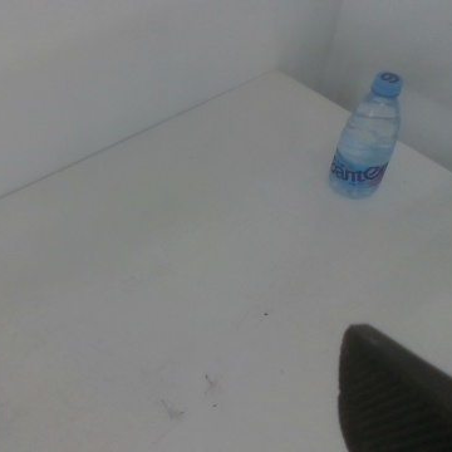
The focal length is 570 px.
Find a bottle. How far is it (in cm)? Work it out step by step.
Pixel: (367, 143)
Edges: (346, 125), (395, 144)
Size in the image = √((395 - 346)² + (144 - 125)²) = 53 px
Real size ≈ 6.4 cm
Distance = focal length · real size / size in the image = 570 · 6.4 / 53 = 68.8 cm
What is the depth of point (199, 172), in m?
0.786
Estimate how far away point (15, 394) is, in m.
0.560
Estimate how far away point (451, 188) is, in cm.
74.9
